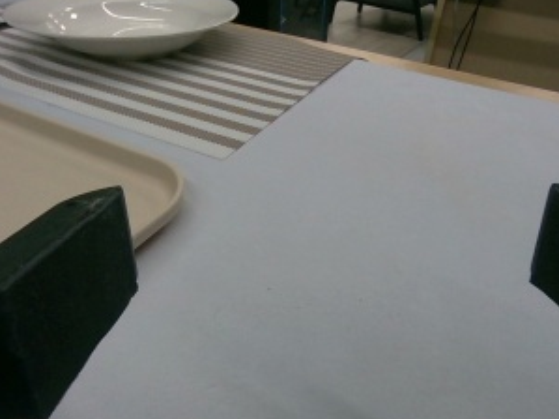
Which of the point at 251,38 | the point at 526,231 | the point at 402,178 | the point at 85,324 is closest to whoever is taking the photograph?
the point at 85,324

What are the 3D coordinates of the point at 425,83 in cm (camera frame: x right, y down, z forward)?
(13.7, -11.8, 37.1)

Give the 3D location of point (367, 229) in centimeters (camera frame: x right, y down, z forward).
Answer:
(4.5, 1.0, 20.6)

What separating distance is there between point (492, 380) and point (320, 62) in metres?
0.337

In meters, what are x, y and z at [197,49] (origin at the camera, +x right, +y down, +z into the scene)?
(-0.083, -0.164, 0.419)

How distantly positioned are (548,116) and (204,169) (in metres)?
0.278

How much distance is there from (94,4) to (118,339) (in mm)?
433

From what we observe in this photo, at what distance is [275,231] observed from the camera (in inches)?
8.07

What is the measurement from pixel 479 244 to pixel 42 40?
1.487ft

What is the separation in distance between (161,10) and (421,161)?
369 millimetres

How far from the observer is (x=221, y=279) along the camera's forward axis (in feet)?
0.589

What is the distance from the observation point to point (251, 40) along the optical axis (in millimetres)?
450

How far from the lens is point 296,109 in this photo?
318 millimetres

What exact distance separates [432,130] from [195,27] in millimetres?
284

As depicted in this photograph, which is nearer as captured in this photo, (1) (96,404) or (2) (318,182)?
(1) (96,404)

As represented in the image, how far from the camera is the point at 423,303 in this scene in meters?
0.167

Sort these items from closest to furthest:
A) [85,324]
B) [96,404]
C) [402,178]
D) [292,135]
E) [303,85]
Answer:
[85,324]
[96,404]
[402,178]
[292,135]
[303,85]

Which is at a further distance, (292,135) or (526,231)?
(292,135)

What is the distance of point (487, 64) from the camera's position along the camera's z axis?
135.8cm

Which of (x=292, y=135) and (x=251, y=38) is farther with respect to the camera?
(x=251, y=38)

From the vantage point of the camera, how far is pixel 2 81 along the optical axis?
34.3cm

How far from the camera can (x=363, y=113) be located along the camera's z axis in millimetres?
316

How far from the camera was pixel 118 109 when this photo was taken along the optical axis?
0.307m
